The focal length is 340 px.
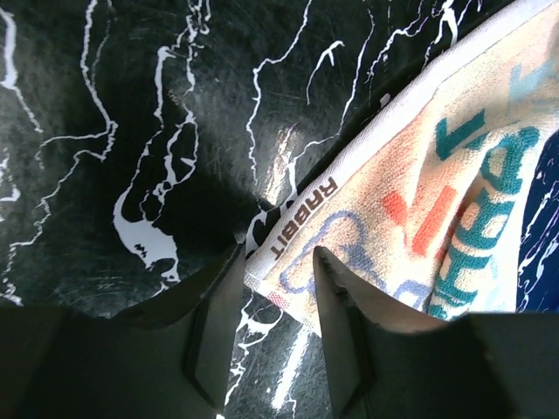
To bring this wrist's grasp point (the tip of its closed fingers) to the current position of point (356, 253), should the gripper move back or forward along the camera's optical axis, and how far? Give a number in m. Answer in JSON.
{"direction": "forward", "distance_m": 0.029}

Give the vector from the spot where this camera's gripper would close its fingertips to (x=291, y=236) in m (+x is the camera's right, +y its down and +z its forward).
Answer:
(0.007, -0.008, 0.010)

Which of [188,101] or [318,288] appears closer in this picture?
[188,101]

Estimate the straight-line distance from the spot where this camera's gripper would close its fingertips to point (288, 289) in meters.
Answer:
0.03

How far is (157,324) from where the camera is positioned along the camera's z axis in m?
0.07

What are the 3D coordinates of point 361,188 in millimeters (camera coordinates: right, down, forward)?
(38, -12, 160)

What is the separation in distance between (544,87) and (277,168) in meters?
0.19

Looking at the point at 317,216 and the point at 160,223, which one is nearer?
the point at 160,223

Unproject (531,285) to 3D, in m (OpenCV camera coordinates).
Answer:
(0.263, 0.076, 0.353)

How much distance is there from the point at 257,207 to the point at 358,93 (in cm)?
6.7

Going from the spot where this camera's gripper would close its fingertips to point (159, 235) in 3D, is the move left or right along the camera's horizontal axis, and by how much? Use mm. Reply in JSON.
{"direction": "left", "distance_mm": 45}

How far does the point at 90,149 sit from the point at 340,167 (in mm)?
99

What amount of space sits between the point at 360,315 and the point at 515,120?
174mm

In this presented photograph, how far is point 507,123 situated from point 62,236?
21.8 cm

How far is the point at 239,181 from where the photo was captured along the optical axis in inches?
5.46

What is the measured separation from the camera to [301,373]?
0.21 meters

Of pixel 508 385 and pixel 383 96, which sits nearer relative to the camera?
pixel 508 385

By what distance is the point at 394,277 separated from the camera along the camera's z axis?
0.20 m

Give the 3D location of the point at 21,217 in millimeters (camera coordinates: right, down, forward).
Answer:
(-82, 2, 106)

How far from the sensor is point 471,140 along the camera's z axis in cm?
18.4

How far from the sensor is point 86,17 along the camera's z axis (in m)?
0.10

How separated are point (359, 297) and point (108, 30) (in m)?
0.10

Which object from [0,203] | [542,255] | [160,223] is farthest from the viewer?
[542,255]

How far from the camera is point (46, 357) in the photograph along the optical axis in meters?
0.03

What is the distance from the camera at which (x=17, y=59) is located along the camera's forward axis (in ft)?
0.30

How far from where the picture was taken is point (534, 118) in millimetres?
183

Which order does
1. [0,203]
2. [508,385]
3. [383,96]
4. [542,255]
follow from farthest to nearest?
[542,255]
[383,96]
[0,203]
[508,385]
